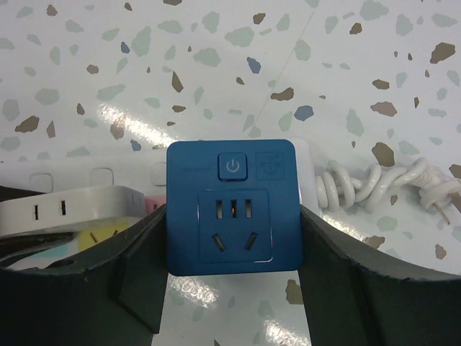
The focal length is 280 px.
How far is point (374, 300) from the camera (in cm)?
5.9
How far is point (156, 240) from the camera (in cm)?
11.3
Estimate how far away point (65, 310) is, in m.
0.06
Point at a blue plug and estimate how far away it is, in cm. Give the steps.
Pixel: (234, 223)
Edges: (166, 209), (299, 204)
Span in the image = sqrt((299 - 166)^2 + (209 - 204)^2) = 133 px
Physical span: about 5.8 cm
Depth = focal length * physical span / span in the image = 280 * 5.8 / 133 = 12.2 cm
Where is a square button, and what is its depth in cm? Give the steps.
Pixel: (233, 162)
Edges: (219, 166), (246, 166)
Span in the image = 246 - 219 = 27 px
Physical span: about 1.2 cm
Depth = focal length * physical span / span in the image = 280 * 1.2 / 27 = 12.4 cm
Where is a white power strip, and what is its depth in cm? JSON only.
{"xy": [73, 210], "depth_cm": 13.3}
